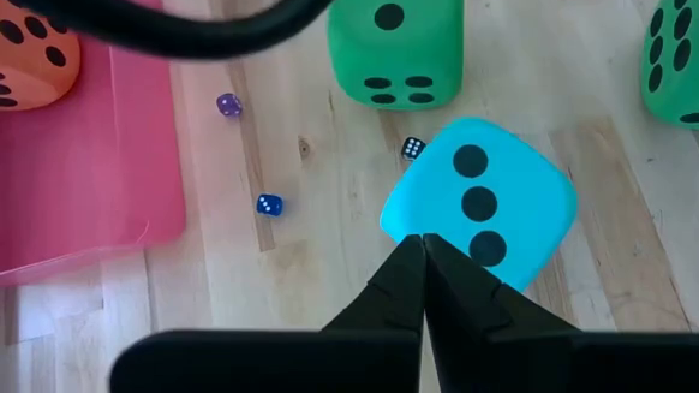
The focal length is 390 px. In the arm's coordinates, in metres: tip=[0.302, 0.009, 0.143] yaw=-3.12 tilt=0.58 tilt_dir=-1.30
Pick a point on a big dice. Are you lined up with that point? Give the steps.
Big dice: pixel (39, 43)
Where the gripper would land: (442, 257)
Offset right in the image: about -0.307 m
Offset up in the image: about 0.165 m
Image right, in the arm's axes = (cos(yaw), sin(yaw)) = (cos(-3.12), sin(-3.12)) = (-1.000, -0.022)
Image up, in the arm's axes = (-sin(yaw), cos(yaw)) = (0.022, -1.000)
Move = offset right * image right + offset up * image up = -0.307 * (-1.000, -0.022) + 0.165 * (0.022, -1.000) = (0.311, -0.158) m
Goal = tip + move = (0.302, 0.009) + (0.311, -0.158) = (0.613, -0.149) m
Length of the move = sqrt(0.311^2 + (-0.158)^2) = 0.349 m
Lined up (within 0.02 m)? 0.349 >= 0.02, so no
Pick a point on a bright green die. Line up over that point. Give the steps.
Bright green die: pixel (396, 18)
Where the gripper would land: (442, 257)
Offset right in the image: about -0.018 m
Offset up in the image: about 0.127 m
Image right, in the arm's axes = (cos(yaw), sin(yaw)) = (cos(-3.12), sin(-3.12)) = (-1.000, -0.022)
Image up, in the arm's axes = (-sin(yaw), cos(yaw)) = (0.022, -1.000)
Move = offset right * image right + offset up * image up = -0.018 * (-1.000, -0.022) + 0.127 * (0.022, -1.000) = (0.021, -0.127) m
Goal = tip + move = (0.302, 0.009) + (0.021, -0.127) = (0.323, -0.118) m
Length of the move = sqrt(0.021^2 + (-0.127)^2) = 0.129 m
Lined up to begin with (within 0.02 m)? 0.129 >= 0.02, so no
